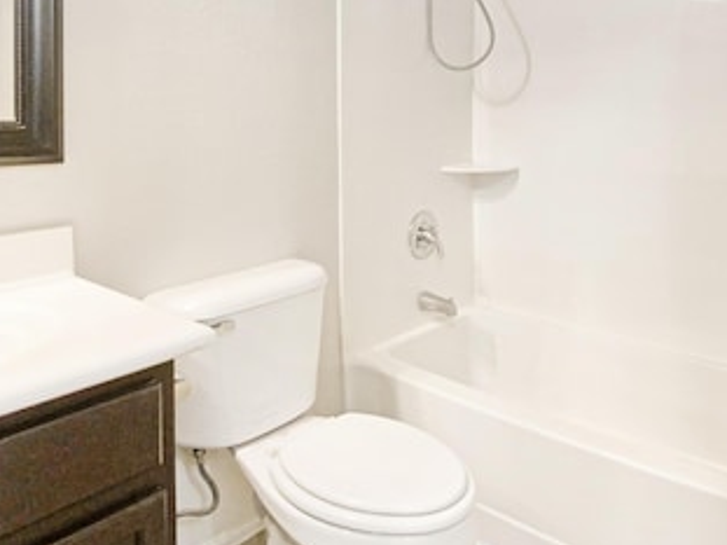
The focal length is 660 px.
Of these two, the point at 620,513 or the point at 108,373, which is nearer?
the point at 108,373

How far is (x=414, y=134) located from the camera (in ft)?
7.29

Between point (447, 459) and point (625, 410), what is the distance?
968 mm

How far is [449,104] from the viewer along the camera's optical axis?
2355mm

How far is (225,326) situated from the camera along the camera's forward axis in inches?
60.8

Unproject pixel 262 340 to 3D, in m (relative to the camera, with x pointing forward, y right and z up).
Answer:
(1.62, -0.24, -0.15)

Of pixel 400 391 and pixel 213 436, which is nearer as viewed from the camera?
pixel 213 436

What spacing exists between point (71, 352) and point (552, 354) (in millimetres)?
1771

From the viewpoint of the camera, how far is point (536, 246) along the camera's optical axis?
241 cm

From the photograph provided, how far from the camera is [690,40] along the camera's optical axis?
1.92 metres

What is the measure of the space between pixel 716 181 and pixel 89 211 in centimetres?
174

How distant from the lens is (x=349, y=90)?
194 centimetres

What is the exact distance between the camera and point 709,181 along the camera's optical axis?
6.44 feet

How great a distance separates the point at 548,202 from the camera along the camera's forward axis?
2345 mm

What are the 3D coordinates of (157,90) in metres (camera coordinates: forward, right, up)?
(1.52, -0.48, 0.43)

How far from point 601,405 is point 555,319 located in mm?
327

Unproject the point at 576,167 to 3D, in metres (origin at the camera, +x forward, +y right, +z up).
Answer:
(2.25, 0.74, 0.37)

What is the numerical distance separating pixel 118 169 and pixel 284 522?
2.73 feet

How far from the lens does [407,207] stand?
2.24 m

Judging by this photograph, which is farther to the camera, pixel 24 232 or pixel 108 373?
pixel 24 232

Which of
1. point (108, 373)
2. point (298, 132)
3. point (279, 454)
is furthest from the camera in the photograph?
point (298, 132)

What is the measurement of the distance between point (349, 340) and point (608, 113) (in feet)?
3.72

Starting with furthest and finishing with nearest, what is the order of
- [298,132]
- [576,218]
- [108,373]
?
[576,218] → [298,132] → [108,373]
